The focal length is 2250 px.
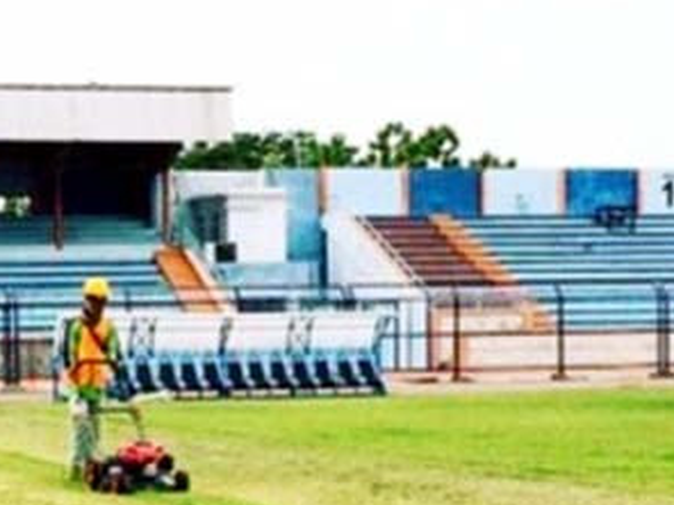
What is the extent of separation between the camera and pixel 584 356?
2136 inches

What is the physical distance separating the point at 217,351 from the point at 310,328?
2042 millimetres

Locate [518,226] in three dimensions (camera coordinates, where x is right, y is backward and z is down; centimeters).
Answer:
(550, -6909, -79)

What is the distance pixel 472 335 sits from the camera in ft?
173

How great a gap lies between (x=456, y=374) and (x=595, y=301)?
28.0 ft

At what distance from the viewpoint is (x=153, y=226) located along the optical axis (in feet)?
221

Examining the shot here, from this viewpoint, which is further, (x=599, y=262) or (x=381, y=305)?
(x=599, y=262)

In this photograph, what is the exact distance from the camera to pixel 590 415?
32.8m

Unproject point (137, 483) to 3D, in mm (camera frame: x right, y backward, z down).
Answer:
(-1533, -17222, 1782)

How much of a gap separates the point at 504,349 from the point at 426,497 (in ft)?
120

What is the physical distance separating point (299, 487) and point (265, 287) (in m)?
43.2

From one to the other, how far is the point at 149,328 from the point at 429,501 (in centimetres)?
2689

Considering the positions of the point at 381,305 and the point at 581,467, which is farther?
the point at 381,305

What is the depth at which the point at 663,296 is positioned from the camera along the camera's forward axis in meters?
52.1

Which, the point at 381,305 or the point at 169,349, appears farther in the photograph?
the point at 381,305

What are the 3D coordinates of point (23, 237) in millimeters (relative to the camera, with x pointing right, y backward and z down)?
(-9078, -64830, -440)

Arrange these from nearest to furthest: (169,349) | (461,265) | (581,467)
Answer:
(581,467), (169,349), (461,265)

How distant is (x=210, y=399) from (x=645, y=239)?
29525 millimetres

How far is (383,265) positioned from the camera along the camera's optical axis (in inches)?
2499

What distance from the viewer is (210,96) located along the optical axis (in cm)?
6444

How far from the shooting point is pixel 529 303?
55.2 meters

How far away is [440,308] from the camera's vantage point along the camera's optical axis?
5402cm

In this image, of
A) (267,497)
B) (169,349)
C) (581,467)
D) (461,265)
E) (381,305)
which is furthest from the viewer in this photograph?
(461,265)
